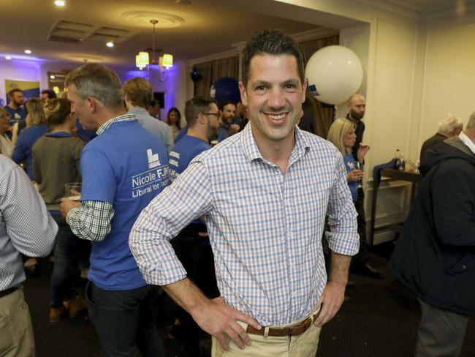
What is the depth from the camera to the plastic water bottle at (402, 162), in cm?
419.5
